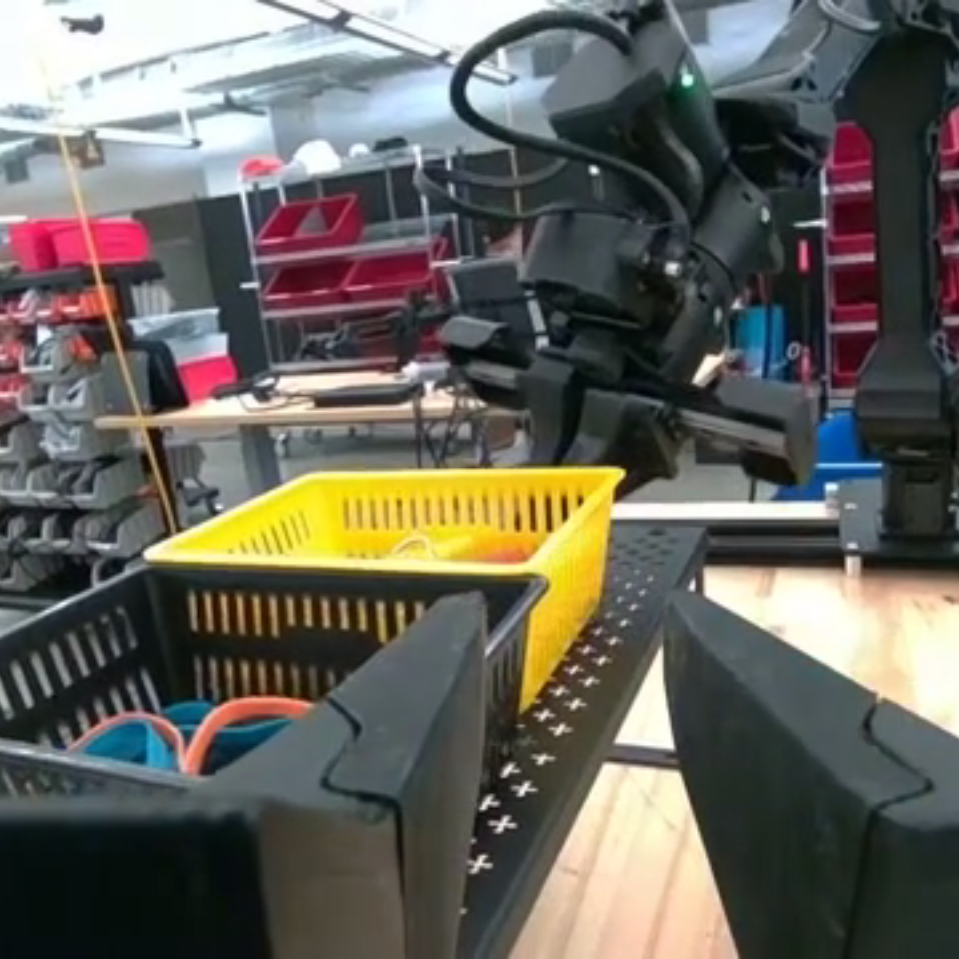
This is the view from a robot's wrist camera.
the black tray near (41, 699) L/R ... Left
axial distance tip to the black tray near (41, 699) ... 5.2 in
